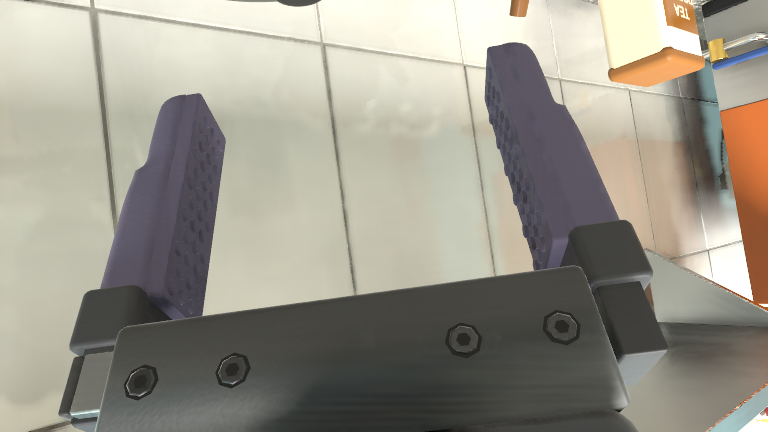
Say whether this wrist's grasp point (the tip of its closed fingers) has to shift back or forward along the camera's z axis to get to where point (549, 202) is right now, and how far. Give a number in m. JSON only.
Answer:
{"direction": "back", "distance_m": 0.036}

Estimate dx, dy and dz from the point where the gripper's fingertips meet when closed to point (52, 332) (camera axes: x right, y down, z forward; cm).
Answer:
(-22.0, 11.1, 21.9)

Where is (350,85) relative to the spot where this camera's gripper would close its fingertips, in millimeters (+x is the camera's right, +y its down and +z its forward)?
(-26, -105, 394)

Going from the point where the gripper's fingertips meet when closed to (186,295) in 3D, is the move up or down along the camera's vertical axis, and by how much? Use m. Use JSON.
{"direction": "down", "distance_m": 0.046}

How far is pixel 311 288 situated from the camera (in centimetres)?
46.5

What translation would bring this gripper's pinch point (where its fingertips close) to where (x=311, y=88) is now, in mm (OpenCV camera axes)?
(-62, -95, 366)

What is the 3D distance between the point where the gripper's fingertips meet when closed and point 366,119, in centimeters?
40.7

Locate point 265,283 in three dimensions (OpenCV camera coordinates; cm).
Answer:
(-10.4, 5.9, 44.0)

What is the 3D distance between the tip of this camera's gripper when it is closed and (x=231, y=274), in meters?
0.330

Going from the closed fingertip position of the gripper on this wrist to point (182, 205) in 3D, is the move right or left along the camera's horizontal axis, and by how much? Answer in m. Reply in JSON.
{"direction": "left", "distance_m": 0.032}

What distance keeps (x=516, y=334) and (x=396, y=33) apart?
549mm

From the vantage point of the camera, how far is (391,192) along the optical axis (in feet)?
1.754

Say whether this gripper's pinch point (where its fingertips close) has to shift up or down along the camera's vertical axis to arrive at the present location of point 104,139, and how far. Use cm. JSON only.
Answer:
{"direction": "up", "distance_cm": 2.8}

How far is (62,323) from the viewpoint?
0.350 metres

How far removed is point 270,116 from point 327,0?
5.87 inches

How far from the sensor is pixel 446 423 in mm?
61

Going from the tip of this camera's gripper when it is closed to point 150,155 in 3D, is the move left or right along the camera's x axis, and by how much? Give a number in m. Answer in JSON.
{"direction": "left", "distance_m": 0.042}

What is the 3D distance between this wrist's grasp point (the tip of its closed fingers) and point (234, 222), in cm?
32.9

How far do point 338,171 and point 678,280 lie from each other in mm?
578

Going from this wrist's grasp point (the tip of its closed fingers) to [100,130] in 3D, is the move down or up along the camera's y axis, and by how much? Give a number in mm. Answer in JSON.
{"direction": "up", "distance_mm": 34}
